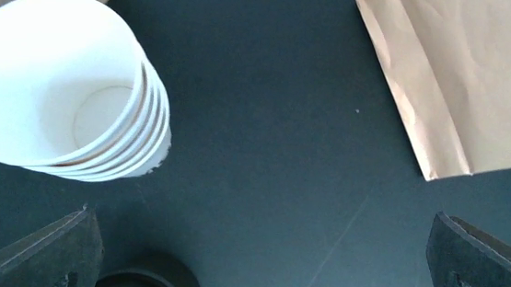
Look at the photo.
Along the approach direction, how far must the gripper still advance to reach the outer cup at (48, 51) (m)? 0.133 m in the pointing direction.
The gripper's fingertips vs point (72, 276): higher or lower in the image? In the image, the gripper's fingertips appear higher than point (72, 276).
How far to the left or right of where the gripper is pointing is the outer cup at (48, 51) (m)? About 0.131 m left.
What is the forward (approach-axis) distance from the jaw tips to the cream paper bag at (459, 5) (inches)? It's 8.1 in.
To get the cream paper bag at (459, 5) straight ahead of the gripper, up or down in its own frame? Go up.
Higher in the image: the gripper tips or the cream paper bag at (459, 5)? The cream paper bag at (459, 5) is higher in the image.
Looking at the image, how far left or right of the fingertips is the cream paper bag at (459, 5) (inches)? Something like 5.7 in right.
